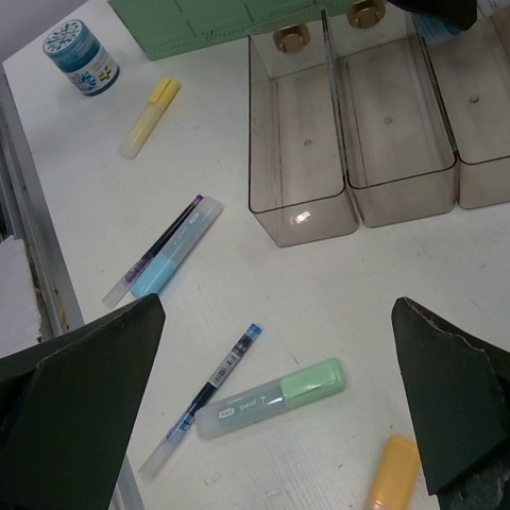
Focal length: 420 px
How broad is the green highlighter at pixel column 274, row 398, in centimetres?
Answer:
2.4 centimetres
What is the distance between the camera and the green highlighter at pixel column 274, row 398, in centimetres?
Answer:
30.2 centimetres
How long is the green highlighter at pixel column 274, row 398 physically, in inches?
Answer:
4.8 inches
